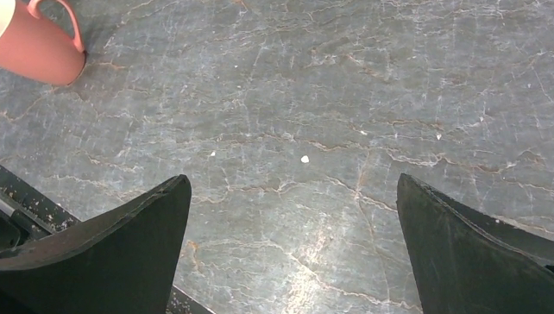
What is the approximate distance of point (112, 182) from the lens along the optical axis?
1.381 ft

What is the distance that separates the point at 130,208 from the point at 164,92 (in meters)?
0.342

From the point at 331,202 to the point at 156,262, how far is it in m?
0.203

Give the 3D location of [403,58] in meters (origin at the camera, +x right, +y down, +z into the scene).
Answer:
(0.109, -0.085, 0.312)

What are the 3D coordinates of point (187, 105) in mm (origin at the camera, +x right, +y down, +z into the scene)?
(-96, -56, 406)

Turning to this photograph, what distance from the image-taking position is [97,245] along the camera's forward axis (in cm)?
8.5

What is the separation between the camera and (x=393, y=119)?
0.985ft

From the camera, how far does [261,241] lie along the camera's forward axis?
1.054 feet

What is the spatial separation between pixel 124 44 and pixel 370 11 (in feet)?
1.058

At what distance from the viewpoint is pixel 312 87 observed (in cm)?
34.3

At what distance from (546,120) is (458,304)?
223 millimetres

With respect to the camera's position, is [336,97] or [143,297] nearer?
[143,297]

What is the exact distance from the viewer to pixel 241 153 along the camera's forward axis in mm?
357

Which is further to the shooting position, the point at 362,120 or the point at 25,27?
the point at 25,27

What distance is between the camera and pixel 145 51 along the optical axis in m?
0.465

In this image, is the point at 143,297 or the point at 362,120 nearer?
the point at 143,297

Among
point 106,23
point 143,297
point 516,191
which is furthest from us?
point 106,23

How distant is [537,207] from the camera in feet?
0.787

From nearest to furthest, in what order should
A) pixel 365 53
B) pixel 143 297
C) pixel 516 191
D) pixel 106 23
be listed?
pixel 143 297 → pixel 516 191 → pixel 365 53 → pixel 106 23

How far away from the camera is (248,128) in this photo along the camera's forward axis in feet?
1.185

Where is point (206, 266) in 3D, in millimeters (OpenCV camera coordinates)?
(-62, 97, 338)

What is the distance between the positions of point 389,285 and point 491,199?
0.094 m

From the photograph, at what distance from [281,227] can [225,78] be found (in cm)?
17.2
